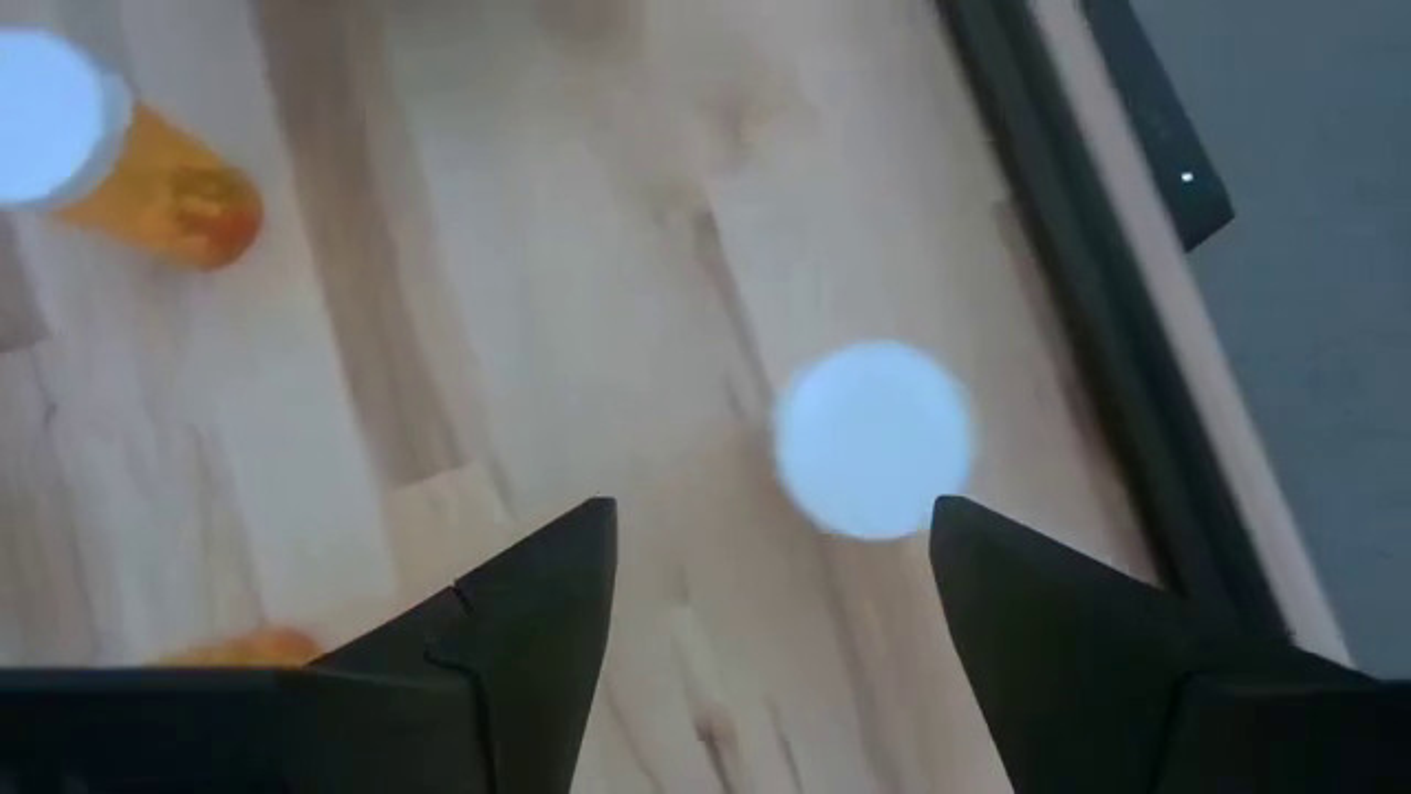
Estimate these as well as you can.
With the gripper opened to 9 centimetres, will the white-capped pill bottle fit between the fingers?
1: No
2: Yes
2
